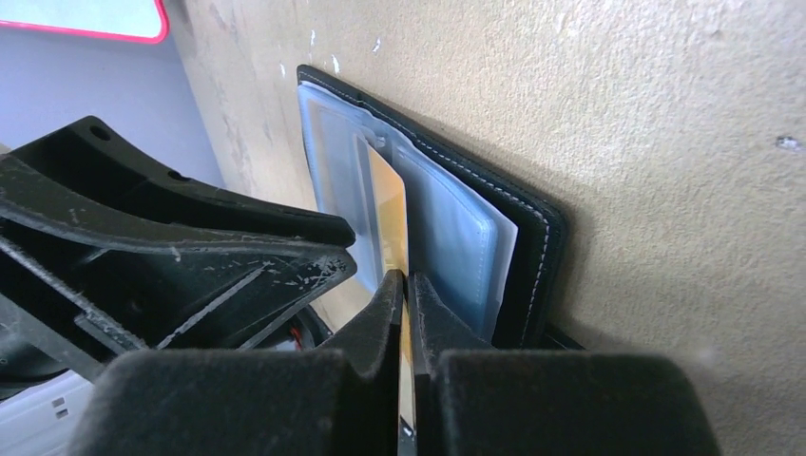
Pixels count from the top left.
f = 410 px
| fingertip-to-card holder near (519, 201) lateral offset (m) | 0.03 right |
